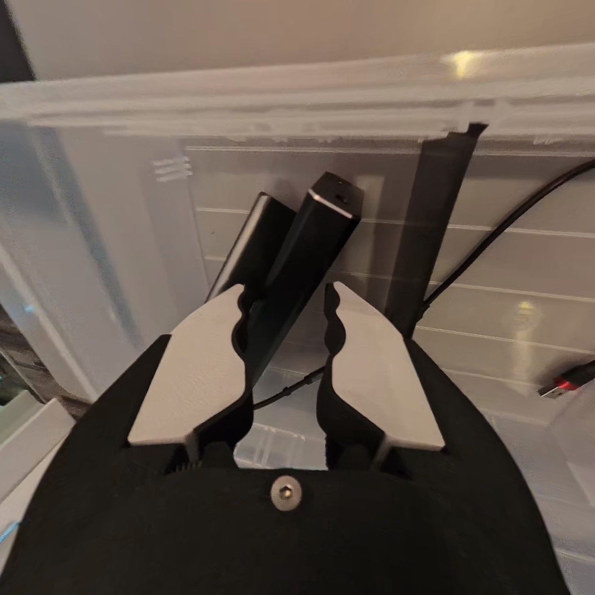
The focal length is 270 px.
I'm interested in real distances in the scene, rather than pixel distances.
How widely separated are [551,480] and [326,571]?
22.3cm

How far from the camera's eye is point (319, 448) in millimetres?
192

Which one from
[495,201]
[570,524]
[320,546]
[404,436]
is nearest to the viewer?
[320,546]

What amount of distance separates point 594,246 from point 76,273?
36.2cm

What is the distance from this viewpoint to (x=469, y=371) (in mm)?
193

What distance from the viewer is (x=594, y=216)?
130 mm

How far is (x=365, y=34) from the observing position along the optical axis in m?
0.118

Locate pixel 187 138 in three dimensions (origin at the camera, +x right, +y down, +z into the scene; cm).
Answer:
(-6.4, -9.0, 15.4)

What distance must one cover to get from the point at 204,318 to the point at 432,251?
8.3 cm

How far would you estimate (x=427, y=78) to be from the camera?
121 millimetres

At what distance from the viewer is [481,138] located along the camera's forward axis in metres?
0.126

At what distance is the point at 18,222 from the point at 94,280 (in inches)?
2.90

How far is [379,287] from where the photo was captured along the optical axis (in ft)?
0.573

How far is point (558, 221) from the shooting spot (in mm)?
135

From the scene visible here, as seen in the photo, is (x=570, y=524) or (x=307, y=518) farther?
(x=570, y=524)

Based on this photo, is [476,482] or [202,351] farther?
[202,351]

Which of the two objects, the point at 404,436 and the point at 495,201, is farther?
the point at 495,201

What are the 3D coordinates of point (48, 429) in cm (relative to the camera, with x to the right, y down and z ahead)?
(-225.2, 119.7, 231.6)

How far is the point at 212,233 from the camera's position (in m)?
0.183

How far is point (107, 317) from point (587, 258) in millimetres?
361

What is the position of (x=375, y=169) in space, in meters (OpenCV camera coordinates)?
(0.039, -0.065, 0.141)

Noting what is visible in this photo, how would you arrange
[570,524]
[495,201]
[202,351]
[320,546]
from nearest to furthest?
1. [320,546]
2. [202,351]
3. [495,201]
4. [570,524]
